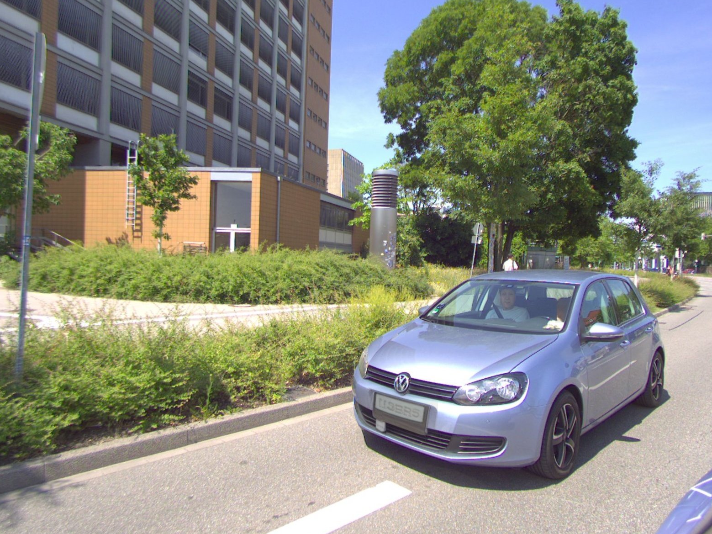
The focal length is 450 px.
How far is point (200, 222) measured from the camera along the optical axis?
68.5 ft

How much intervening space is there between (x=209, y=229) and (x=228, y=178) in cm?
245

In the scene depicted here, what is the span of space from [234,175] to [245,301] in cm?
971

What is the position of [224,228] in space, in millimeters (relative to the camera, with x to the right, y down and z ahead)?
(-6124, -1745, 20945)

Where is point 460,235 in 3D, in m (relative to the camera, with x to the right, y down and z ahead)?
(9.02, -2.61, 39.48)

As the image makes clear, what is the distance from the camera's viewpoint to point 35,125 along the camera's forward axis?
11.3 ft

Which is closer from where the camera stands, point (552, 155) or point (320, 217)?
point (320, 217)

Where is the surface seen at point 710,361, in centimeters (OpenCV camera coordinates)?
(579, 149, 762)

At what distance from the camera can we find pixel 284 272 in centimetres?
1314

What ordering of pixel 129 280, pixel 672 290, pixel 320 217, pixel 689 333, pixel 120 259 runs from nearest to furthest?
pixel 689 333, pixel 129 280, pixel 120 259, pixel 672 290, pixel 320 217

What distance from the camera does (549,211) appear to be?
87.5ft

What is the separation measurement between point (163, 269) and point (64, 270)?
324 cm

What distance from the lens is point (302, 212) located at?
24.2 m

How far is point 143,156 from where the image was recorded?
47.6 ft

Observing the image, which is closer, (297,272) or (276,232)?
(297,272)

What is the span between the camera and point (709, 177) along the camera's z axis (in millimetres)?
25273

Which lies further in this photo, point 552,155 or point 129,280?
point 552,155

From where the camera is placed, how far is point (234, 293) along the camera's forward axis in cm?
1236

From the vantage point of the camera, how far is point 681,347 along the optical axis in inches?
351

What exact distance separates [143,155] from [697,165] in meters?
27.9

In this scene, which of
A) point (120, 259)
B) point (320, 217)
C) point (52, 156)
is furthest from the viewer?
point (320, 217)

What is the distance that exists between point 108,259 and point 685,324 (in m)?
16.8

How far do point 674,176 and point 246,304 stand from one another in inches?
1035
